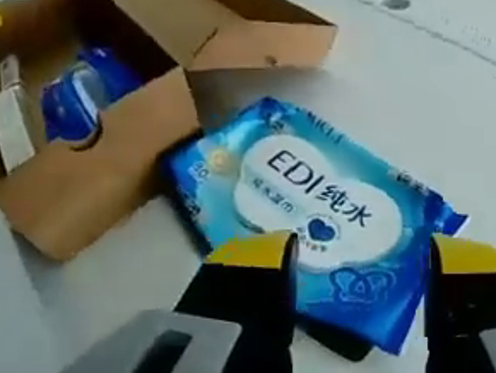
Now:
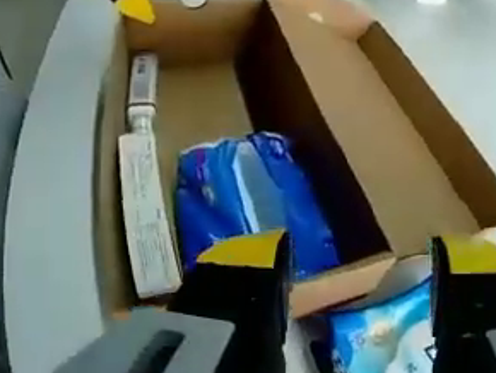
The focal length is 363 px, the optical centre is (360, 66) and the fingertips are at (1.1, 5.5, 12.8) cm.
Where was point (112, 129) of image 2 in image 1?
out of view
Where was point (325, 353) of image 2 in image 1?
[174, 193]
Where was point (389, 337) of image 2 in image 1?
[230, 164]
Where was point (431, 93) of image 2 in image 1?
out of view
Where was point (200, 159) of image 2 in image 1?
[53, 92]
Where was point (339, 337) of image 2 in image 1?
[180, 174]
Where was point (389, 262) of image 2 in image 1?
[179, 73]
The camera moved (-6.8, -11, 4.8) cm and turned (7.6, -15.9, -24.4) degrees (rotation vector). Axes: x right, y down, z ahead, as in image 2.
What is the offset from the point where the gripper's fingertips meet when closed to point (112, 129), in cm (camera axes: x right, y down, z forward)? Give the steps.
Match in image 1: out of view, so can't triangulate
Depth ≈ 20.7 cm
Right of the camera ≈ -17.4 cm
Down from the camera ≈ 4.4 cm
From the fingertips = (right, down, depth) - fingertips = (-17.4, 4.4, 20.7) - (1.1, 5.5, 12.8) = (-18.5, -1.1, 7.9) cm
Between the fingers? no
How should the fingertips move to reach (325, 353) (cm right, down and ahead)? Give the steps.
Match in image 1: (174, 193)
Lens distortion: too large to triangulate
Depth ≈ 17.4 cm
Right of the camera ≈ -2.2 cm
Down from the camera ≈ 18.0 cm
From the fingertips = (right, down, depth) - fingertips = (-2.2, 18.0, 17.4) - (1.1, 5.5, 12.8) = (-3.3, 12.5, 4.6) cm
Between the fingers? no
